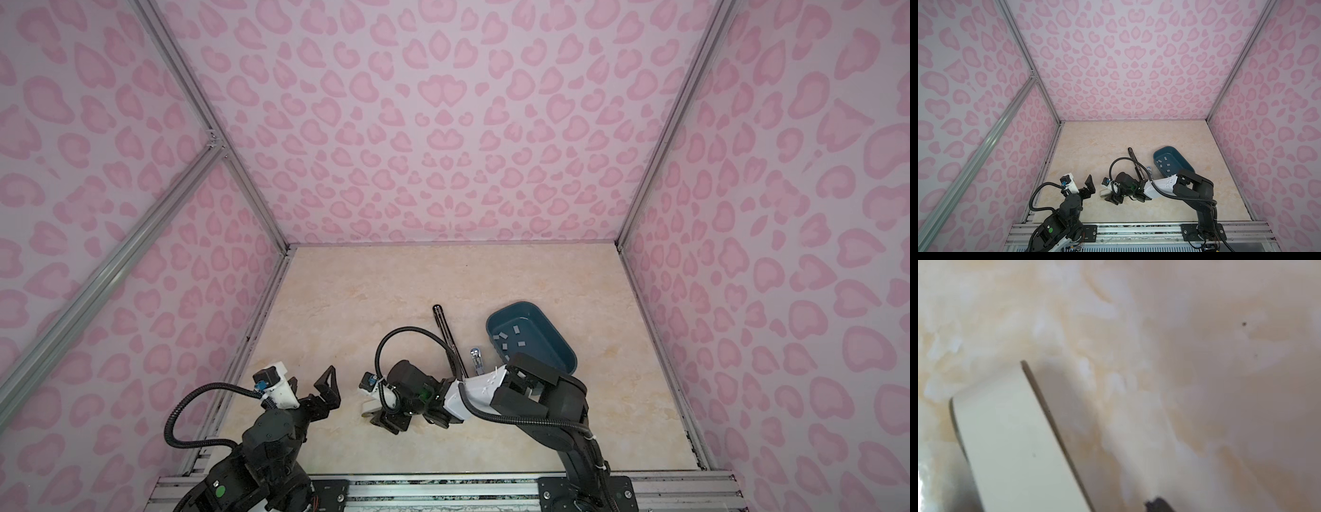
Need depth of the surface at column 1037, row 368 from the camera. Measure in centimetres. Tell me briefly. Depth: 12.4 cm.
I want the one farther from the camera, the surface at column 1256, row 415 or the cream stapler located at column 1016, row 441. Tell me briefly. The surface at column 1256, row 415, by depth.
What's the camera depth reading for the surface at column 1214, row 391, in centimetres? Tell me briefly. It's about 13.2 cm away.
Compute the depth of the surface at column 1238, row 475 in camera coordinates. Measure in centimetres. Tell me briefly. The surface at column 1238, row 475 sits about 12.7 cm away.
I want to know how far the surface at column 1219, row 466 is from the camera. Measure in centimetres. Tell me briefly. About 12.7 cm from the camera.
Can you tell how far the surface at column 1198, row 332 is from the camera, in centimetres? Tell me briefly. Close to 13.7 cm.
